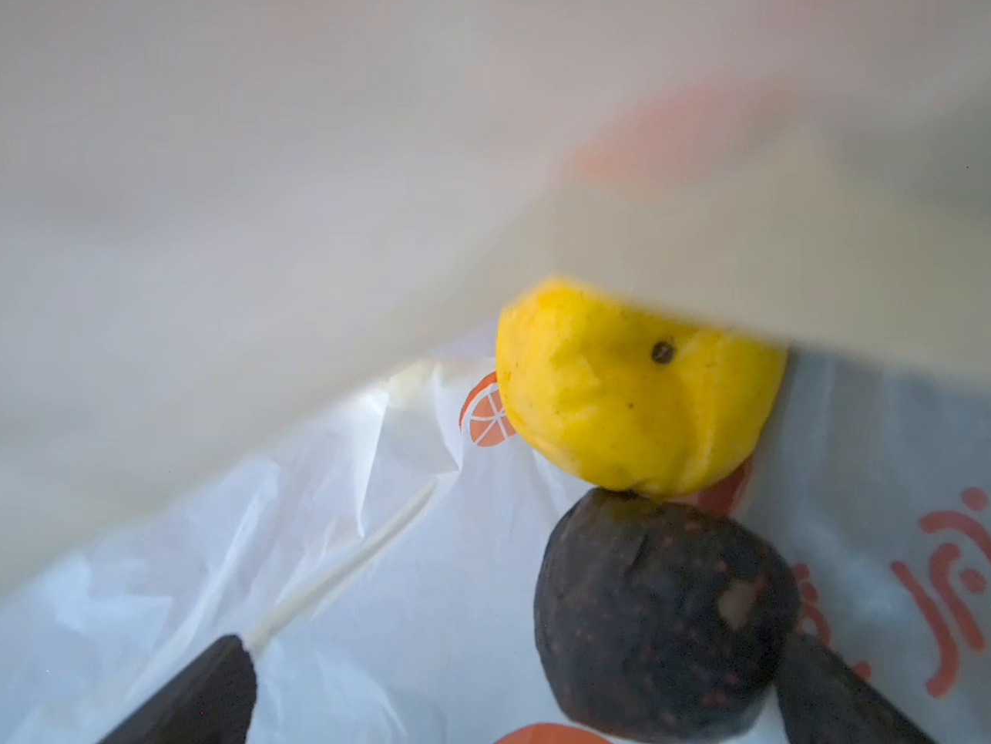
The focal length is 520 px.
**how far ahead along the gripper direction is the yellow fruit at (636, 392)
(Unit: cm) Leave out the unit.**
3.9

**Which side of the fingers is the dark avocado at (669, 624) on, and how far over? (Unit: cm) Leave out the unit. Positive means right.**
2.8

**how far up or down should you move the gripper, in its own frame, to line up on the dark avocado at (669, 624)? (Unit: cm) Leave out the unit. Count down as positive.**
-0.6

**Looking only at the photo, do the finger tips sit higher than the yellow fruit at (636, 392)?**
no

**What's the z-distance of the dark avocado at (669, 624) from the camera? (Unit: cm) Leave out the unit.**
9.4

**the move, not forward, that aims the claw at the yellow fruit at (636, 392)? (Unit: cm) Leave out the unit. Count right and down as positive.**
2.7, -3.1

